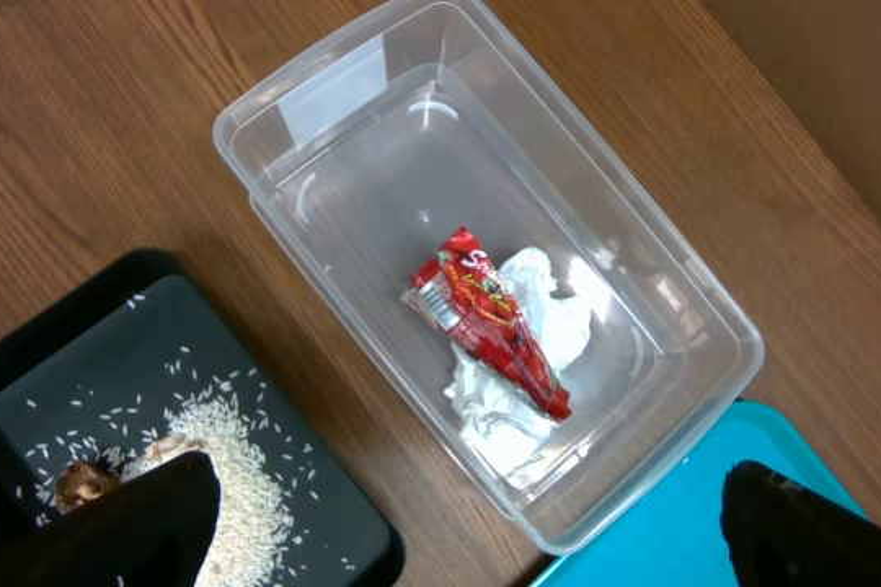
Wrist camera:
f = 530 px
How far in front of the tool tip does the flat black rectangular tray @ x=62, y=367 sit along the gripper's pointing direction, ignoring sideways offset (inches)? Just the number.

8.9

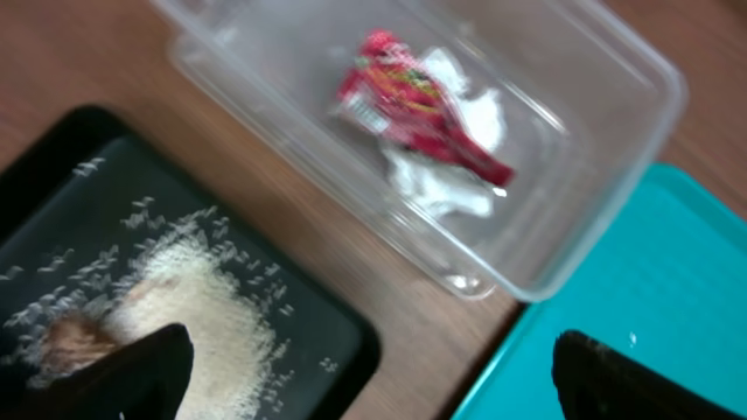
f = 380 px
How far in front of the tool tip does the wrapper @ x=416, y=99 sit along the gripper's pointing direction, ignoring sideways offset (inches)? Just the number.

7.4

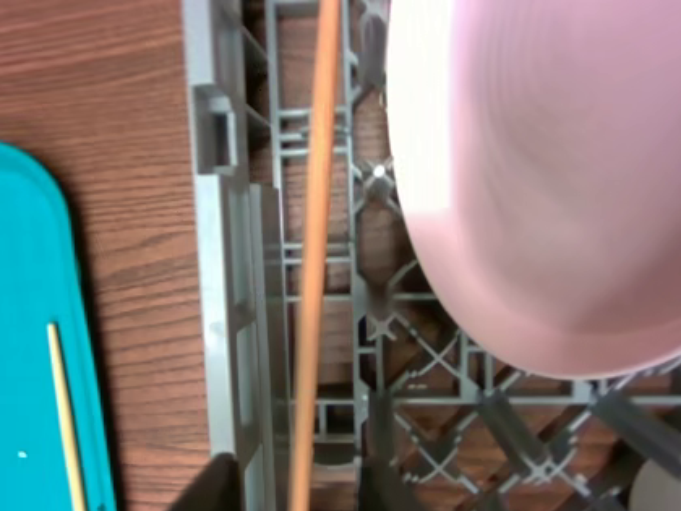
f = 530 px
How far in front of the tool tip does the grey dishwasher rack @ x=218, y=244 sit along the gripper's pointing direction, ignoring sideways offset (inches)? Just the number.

3.8

